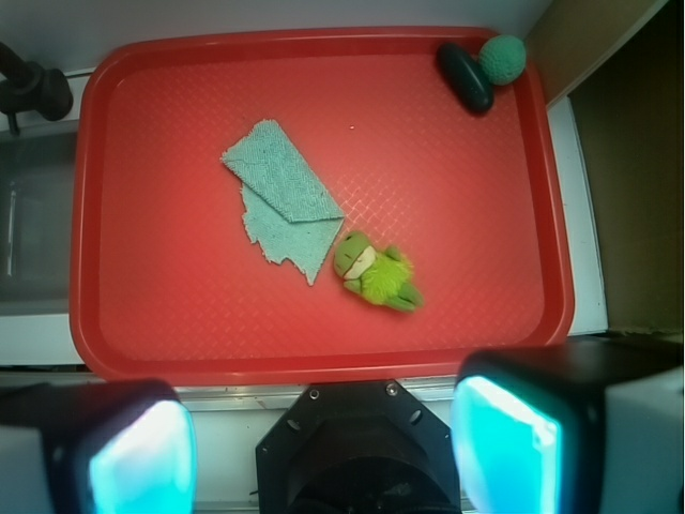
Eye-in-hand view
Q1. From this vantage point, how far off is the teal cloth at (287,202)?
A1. 29.0 centimetres

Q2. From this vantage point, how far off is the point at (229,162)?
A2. 29.7 centimetres

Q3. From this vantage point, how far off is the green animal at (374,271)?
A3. 26.2 centimetres

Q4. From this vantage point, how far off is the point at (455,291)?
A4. 28.7 centimetres

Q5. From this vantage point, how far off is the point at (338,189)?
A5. 29.5 centimetres

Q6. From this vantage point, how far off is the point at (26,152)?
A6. 31.5 centimetres

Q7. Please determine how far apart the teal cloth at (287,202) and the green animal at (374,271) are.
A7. 9.2 centimetres

